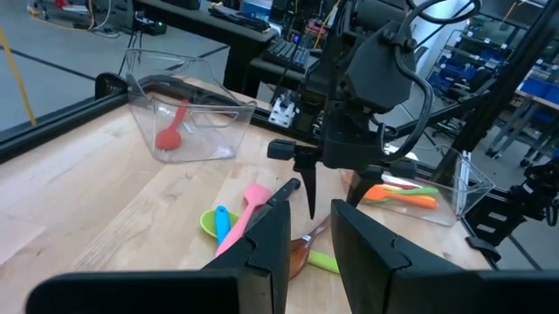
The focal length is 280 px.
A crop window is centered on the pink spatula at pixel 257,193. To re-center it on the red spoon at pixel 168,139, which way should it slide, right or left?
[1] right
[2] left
2
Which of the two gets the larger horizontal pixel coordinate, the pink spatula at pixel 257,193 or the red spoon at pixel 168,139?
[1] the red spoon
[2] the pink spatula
2
